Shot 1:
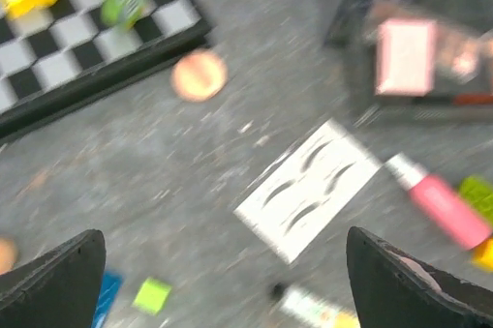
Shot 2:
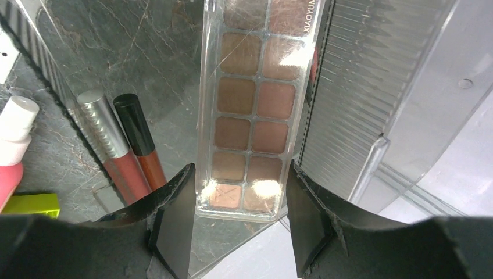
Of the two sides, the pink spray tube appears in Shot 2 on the left.
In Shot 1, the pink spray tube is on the right.
